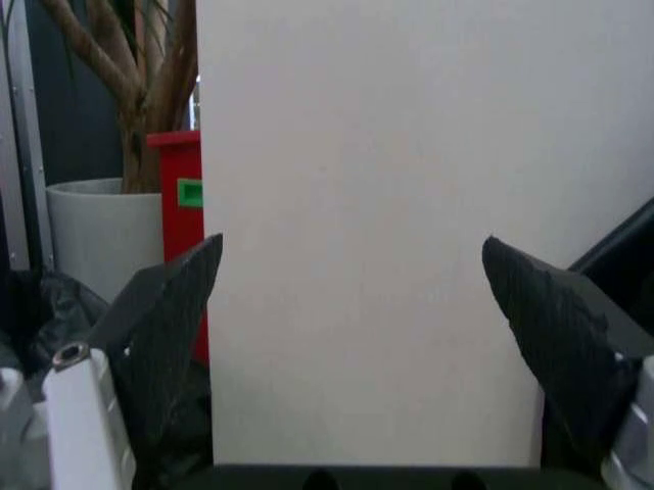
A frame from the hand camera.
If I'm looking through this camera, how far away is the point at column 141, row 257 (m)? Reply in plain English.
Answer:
Relative to the camera, the point at column 141, row 257 sits at a depth of 0.665 m.
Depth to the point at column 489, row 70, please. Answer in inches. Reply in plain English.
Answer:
Along the camera's viewing axis, the point at column 489, row 70 is 14.8 in out.
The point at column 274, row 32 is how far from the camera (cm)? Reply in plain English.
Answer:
The distance between the lens and the point at column 274, row 32 is 40.8 cm.
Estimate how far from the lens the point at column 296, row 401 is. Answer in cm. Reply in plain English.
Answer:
The range from the camera to the point at column 296, row 401 is 46.6 cm.
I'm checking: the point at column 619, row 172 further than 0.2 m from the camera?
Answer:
Yes
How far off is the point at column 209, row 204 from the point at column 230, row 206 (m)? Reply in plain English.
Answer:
As the crow flies, the point at column 230, row 206 to the point at column 209, row 204 is 0.029 m.
